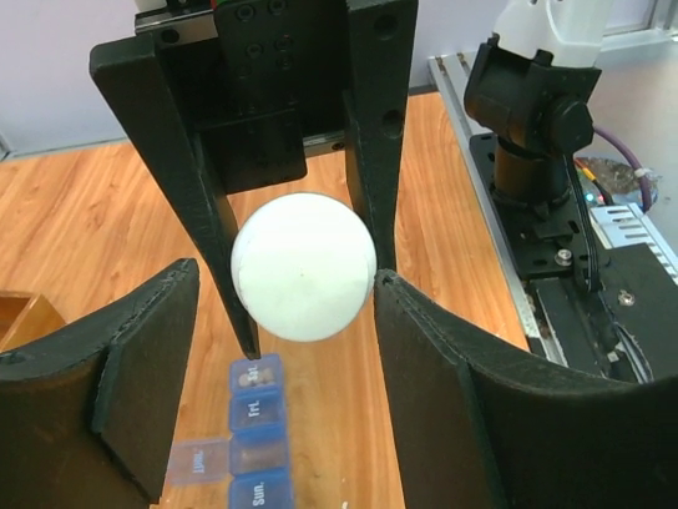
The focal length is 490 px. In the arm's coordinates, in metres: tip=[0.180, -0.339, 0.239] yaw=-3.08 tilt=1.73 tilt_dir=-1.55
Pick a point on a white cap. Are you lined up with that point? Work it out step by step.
White cap: at (302, 253)
Where the gripper would land if it went straight down: (284, 274)
Offset right in the image ≈ 0.008 m
Offset up in the image ≈ -0.001 m
Image right, in the arm's axes = (cos(yaw), sin(yaw)) = (cos(-3.08), sin(-3.08)) = (-0.998, -0.062)
Image up, in the arm's axes = (-sin(yaw), cos(yaw)) = (0.062, -0.998)
Move = offset right · image right + offset up · image up = 0.008 · (-0.998, -0.062) + (-0.001) · (0.062, -0.998) = (-0.008, 0.001) m
New position = tip + move = (0.180, -0.339) + (-0.008, 0.001) = (0.172, -0.338) m
Length of the move = √((-0.008)² + 0.001²) = 0.008 m
Lined up (within 0.02 m)? 0.008 < 0.02, so yes
